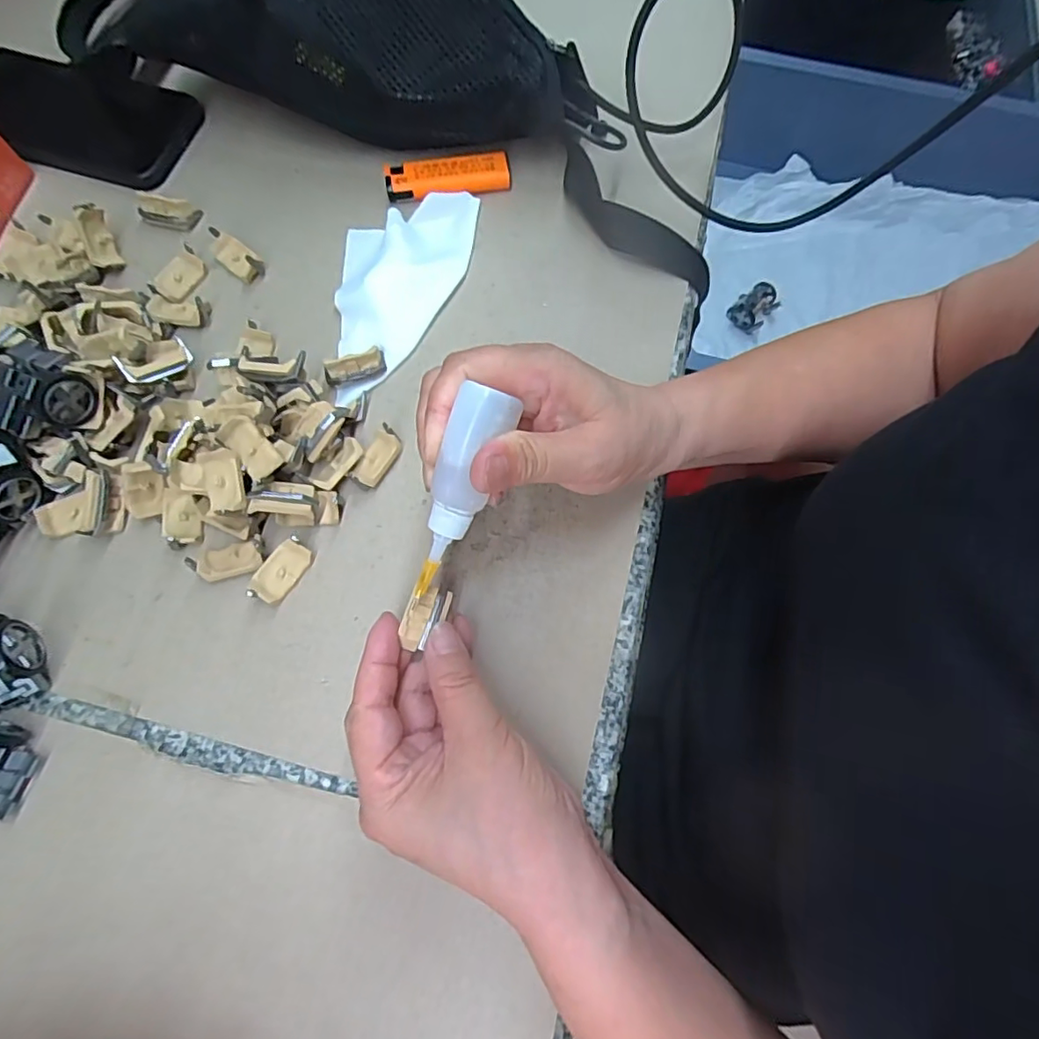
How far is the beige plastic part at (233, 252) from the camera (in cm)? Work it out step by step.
Edge pixels: (208, 229), (264, 273)
Physical span ≈ 4.4 cm
Span in the image = √((264 - 208)² + (273 - 229)²) = 71 px
Focal length ≈ 580 px
Distance from the camera = focal length × physical span / span in the image = 580 × 4.4 / 71 = 35.9 cm
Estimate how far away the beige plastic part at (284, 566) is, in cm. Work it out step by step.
Edge pixels: (304, 544), (258, 599)
Physical span ≈ 3.6 cm
Span in the image = √((304 - 258)² + (599 - 544)²) = 72 px
Distance from the camera = focal length × physical span / span in the image = 580 × 3.6 / 72 = 29.0 cm
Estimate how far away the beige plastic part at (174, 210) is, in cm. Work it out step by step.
Edge pixels: (137, 208), (201, 218)
Physical span ≈ 4.1 cm
Span in the image = √((201 - 137)² + (218 - 208)²) = 65 px
Distance from the camera = focal length × physical span / span in the image = 580 × 4.1 / 65 = 36.6 cm
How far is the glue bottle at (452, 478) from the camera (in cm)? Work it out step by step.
Edge pixels: (493, 388), (416, 598)
Physical span ≈ 9.0 cm
Span in the image = √((493 - 416)² + (598 - 388)²) = 224 px
Distance from the camera = focal length × physical span / span in the image = 580 × 9.0 / 224 = 23.3 cm
